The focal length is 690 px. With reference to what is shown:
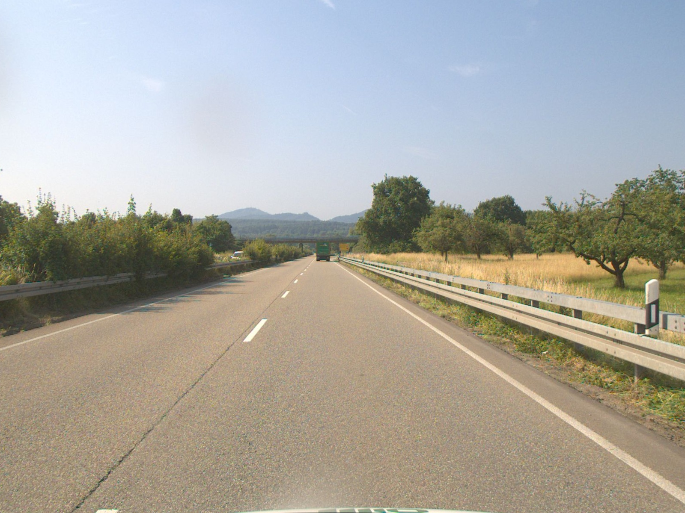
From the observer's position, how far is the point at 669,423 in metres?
6.71

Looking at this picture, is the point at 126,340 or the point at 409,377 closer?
the point at 409,377

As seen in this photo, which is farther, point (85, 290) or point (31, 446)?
point (85, 290)

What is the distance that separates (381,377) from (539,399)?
79.7 inches

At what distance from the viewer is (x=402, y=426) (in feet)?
20.2

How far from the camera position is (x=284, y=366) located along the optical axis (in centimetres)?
931

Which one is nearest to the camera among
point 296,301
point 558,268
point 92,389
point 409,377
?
point 92,389

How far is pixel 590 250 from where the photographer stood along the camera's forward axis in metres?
37.2

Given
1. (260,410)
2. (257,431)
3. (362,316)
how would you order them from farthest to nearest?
(362,316) > (260,410) > (257,431)

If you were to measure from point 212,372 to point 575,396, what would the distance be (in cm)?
439

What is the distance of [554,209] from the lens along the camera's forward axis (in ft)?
131

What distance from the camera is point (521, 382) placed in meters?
8.41

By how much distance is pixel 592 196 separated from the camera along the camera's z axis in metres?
41.3

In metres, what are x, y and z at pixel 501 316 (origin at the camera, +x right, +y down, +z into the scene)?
(3.32, 1.18, 14.44)

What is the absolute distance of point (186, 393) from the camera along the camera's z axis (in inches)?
295

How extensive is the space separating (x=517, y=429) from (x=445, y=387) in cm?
202

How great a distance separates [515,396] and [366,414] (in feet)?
6.20

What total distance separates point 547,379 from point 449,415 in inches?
96.7

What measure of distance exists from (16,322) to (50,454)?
1107cm

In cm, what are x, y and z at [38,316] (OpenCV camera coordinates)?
(-719, 137, 1632)

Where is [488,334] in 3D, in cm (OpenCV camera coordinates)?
(292, 149, 1386)

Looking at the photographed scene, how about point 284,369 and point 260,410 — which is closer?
point 260,410

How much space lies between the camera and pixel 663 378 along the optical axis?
7.72 m
